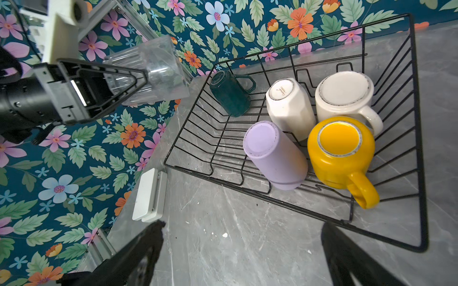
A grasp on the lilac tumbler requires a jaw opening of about 6.5 cm.
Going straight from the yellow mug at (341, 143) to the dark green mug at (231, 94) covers 28.9 cm.
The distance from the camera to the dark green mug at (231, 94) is 42.6 cm.
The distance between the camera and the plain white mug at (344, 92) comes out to 25.9 cm.
